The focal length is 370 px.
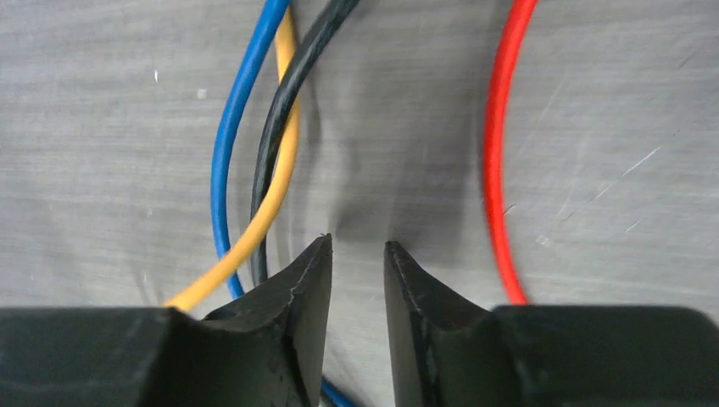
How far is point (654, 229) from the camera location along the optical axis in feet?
0.391

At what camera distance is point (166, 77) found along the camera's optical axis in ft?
0.487

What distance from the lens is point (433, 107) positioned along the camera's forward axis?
0.123 meters

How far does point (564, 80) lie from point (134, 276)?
0.769 feet

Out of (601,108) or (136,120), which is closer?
(601,108)

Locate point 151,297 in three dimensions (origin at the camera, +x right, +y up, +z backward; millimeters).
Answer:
(-125, -55, -217)

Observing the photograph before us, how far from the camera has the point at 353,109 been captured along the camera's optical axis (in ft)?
0.431

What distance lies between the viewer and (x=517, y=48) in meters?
0.103

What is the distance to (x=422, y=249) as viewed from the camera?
0.148 meters

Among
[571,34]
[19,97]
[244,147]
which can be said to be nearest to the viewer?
[571,34]

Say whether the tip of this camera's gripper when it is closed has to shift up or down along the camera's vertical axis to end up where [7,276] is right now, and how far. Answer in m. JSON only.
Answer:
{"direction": "down", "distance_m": 0.034}

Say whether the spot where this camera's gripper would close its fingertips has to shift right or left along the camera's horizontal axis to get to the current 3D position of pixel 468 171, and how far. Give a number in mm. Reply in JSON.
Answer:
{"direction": "right", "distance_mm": 41}

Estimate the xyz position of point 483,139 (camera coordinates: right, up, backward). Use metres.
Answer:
(0.041, 0.022, -0.123)

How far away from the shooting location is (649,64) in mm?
101

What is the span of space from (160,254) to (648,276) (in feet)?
0.724

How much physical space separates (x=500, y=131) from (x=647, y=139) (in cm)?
4.3

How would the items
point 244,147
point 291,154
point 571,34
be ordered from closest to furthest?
1. point 571,34
2. point 291,154
3. point 244,147

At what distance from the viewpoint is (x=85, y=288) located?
0.771 feet

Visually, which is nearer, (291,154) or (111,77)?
(291,154)

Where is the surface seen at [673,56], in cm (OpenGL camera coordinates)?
(8.5, 4.0, -9.9)

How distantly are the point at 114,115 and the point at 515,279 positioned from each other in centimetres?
18.5

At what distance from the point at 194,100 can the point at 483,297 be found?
0.143m

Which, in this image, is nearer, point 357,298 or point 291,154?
point 291,154

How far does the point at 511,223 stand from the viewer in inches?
5.21

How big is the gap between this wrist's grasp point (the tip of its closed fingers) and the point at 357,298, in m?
0.034

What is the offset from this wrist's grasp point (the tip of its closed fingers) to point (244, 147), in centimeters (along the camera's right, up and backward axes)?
(-4.5, 4.1, -0.2)

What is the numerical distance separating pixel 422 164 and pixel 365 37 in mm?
47
